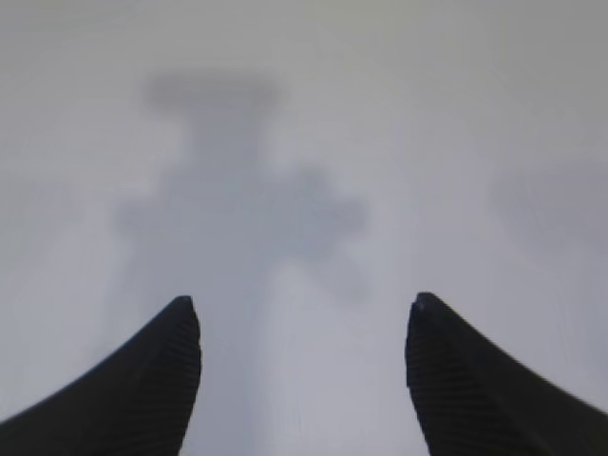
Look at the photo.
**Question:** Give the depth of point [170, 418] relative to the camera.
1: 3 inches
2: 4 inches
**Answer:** 2: 4 inches

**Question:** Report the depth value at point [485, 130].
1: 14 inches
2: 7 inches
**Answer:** 1: 14 inches

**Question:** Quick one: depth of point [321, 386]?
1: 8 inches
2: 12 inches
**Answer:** 2: 12 inches

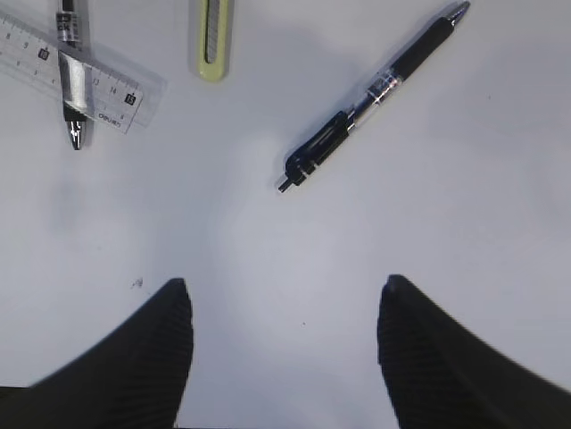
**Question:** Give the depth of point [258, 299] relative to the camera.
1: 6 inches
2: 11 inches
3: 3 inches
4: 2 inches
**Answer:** 2: 11 inches

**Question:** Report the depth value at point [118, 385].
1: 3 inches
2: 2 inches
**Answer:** 1: 3 inches

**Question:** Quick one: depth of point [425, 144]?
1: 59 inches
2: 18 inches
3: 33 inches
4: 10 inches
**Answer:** 4: 10 inches

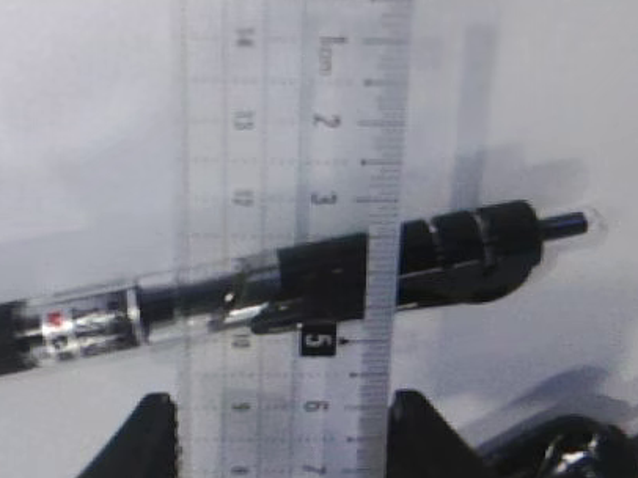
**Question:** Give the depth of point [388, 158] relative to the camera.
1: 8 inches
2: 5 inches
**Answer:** 2: 5 inches

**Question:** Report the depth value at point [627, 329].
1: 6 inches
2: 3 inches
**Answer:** 1: 6 inches

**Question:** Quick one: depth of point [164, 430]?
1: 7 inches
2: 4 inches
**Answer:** 2: 4 inches

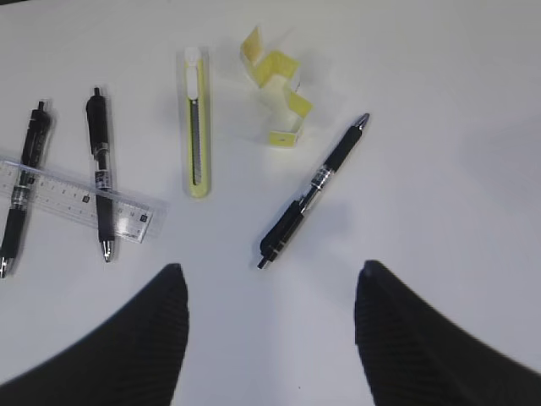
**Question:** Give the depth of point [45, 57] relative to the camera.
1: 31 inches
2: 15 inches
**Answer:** 2: 15 inches

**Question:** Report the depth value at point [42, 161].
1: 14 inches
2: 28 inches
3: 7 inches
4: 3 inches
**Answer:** 1: 14 inches

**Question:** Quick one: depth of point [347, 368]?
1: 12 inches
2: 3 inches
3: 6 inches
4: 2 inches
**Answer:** 1: 12 inches

